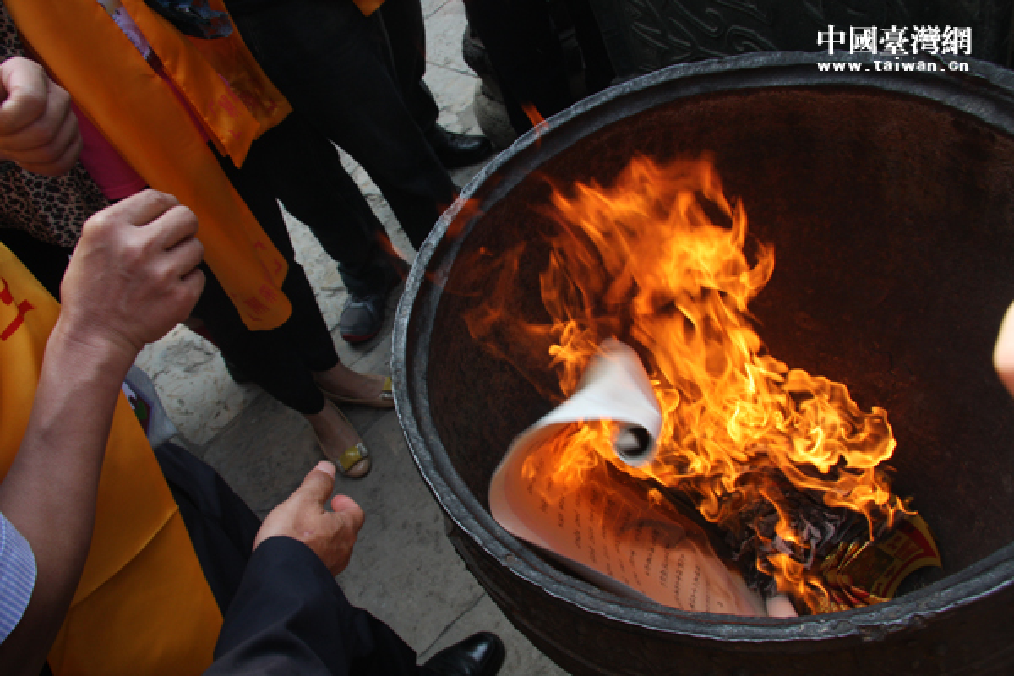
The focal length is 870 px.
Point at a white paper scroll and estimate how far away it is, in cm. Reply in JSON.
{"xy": [612, 509], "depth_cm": 108.5}
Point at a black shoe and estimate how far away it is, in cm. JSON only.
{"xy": [370, 306], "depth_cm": 189.8}
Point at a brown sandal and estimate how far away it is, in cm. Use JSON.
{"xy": [348, 457], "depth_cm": 168.0}
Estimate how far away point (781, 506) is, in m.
1.155
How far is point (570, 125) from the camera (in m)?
1.072
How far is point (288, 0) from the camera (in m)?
1.344
